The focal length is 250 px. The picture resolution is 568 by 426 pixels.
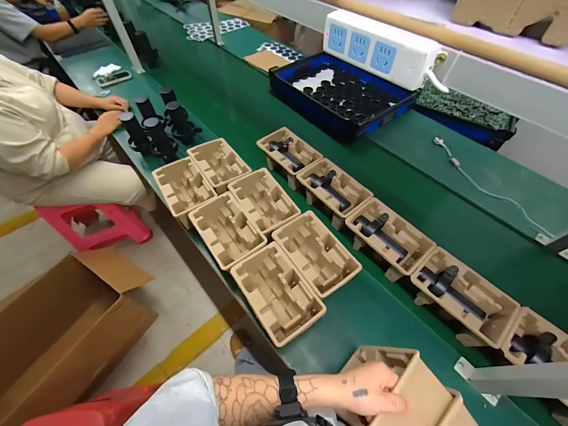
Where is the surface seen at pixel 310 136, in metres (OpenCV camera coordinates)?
(0.135, -0.395, 1.269)

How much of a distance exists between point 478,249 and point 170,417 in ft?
3.79

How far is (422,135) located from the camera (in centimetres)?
109.4

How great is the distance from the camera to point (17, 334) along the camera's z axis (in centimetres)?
108.4

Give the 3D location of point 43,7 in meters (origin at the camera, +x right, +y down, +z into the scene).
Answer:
(-1.558, -1.332, 1.600)

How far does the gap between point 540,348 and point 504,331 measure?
2.68 inches

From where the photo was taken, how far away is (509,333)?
0.57 metres

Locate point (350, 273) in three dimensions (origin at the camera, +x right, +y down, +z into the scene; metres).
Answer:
(0.181, 0.166, 0.674)

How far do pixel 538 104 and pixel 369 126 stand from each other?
77.0 centimetres

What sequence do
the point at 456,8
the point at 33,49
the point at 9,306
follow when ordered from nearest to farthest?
the point at 456,8 → the point at 9,306 → the point at 33,49

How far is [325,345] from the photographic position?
26.24 inches

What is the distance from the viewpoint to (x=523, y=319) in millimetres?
588

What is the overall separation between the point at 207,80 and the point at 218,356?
173.7 cm

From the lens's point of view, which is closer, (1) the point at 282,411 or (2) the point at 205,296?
(1) the point at 282,411

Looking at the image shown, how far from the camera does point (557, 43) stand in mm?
254

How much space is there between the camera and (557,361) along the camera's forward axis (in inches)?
21.22

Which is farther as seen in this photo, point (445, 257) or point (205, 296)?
point (205, 296)

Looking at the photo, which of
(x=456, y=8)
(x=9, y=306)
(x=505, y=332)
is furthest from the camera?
(x=9, y=306)

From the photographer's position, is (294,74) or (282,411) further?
(294,74)

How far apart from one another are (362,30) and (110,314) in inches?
49.57

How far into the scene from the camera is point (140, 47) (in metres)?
1.30

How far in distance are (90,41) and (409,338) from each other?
2.20 meters

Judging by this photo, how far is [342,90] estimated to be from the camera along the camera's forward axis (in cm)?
122.7
